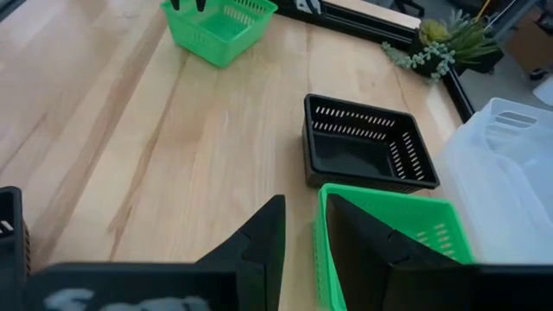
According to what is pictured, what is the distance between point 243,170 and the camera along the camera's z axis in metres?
0.325

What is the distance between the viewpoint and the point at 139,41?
40.1 centimetres

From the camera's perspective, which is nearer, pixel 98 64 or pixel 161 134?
pixel 161 134

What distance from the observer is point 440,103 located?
51.7cm

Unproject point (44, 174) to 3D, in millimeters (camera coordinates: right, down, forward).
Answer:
(-222, 17, 263)

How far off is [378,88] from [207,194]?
355 millimetres

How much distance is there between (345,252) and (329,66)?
0.455 m

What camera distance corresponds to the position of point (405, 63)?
0.543m

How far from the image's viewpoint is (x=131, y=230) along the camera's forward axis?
0.256 m

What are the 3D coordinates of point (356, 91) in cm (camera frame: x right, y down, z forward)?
(13.2, -11.1, 47.0)

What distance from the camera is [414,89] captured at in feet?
1.708

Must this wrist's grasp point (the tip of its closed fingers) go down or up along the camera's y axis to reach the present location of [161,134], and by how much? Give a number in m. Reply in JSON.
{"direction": "up", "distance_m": 0.045}

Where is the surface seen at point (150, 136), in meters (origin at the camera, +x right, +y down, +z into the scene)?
(-0.145, -0.024, 0.318)

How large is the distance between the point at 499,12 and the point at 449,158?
3113 mm

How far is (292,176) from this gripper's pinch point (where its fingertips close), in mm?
230

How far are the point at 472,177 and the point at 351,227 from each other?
1.013 ft

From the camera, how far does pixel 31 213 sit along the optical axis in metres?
0.242

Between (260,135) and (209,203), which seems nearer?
(209,203)

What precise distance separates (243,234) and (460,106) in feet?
1.888

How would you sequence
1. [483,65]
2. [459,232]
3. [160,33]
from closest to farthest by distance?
[459,232] < [160,33] < [483,65]

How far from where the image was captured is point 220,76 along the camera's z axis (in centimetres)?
40.4

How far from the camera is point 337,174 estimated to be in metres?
0.292

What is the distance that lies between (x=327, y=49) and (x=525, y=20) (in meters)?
3.442

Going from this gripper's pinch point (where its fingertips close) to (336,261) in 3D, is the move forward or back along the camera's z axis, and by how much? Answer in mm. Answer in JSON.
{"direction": "back", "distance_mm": 18}

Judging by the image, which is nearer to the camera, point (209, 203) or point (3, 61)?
point (209, 203)

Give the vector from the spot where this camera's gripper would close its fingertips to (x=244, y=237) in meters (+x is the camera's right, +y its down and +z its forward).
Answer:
(-0.019, 0.001, -0.040)

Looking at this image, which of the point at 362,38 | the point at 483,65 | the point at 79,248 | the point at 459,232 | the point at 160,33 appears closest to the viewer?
the point at 79,248
